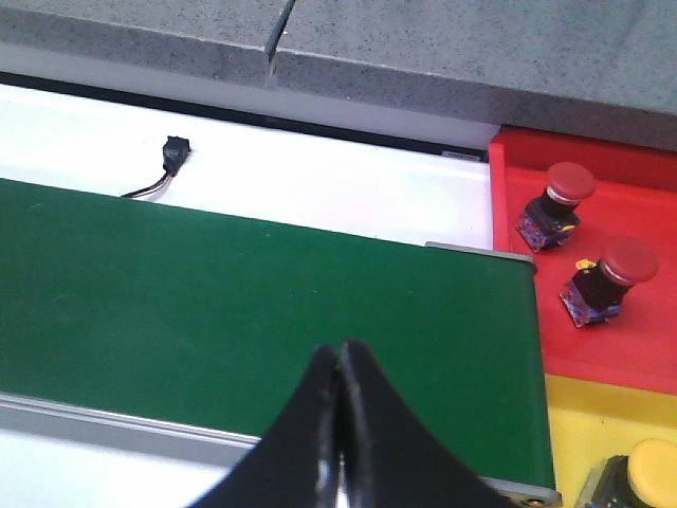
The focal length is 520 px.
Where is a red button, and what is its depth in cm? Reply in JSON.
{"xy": [569, 179], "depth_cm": 40.4}
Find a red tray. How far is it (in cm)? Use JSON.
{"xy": [630, 349], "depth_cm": 40.2}
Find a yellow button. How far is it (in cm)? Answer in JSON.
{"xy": [652, 463], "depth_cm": 27.9}
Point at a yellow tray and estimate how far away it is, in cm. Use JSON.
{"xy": [600, 420], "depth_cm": 36.7}
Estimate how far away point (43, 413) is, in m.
0.29
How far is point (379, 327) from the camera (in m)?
0.33
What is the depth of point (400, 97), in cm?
47.2
